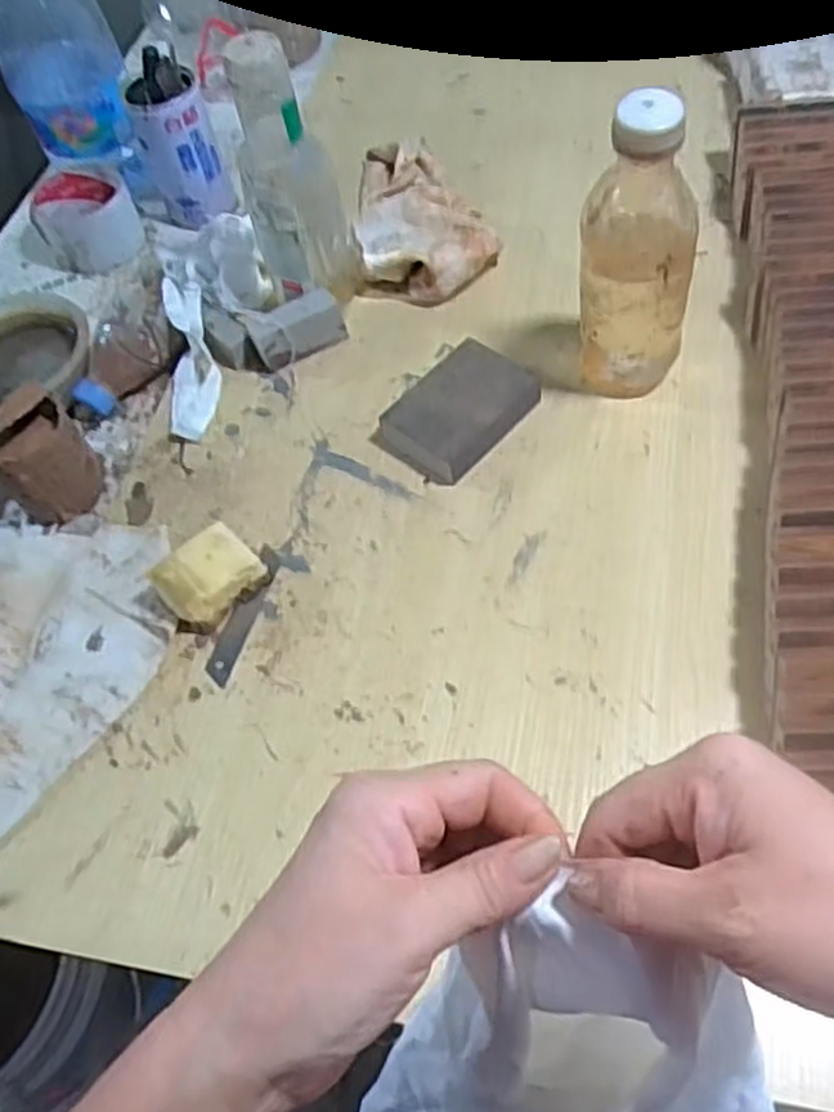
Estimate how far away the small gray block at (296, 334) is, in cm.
67.8
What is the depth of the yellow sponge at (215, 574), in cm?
56.4
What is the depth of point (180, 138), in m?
0.730
